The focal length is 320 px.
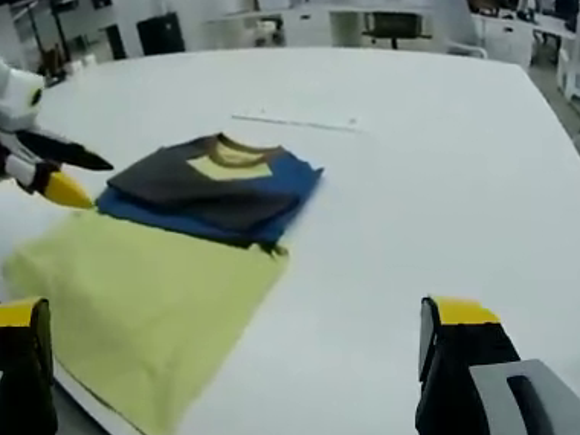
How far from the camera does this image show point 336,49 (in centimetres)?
101.3

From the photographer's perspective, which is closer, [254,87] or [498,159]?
[498,159]

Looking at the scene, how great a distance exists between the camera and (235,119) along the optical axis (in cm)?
65.4

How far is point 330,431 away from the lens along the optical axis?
8.55 inches

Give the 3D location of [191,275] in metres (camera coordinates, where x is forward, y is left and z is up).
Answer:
(0.349, 0.108, -0.068)

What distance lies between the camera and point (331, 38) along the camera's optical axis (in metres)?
2.191

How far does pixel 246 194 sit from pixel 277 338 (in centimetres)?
21.9

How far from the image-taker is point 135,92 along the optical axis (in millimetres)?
919

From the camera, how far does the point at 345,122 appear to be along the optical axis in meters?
0.594

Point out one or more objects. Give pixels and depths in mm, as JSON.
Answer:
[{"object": "large white round worktop", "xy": [437, 193], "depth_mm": 414}]

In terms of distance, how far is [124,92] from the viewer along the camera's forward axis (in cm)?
93.7

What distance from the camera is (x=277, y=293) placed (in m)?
0.328

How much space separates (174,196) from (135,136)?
0.984 ft

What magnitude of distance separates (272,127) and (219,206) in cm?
24.6

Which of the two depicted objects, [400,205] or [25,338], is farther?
[400,205]

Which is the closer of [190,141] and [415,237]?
[415,237]

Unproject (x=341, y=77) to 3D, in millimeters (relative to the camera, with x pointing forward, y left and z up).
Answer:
(796, -146, 364)

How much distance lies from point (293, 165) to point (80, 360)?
0.392 metres
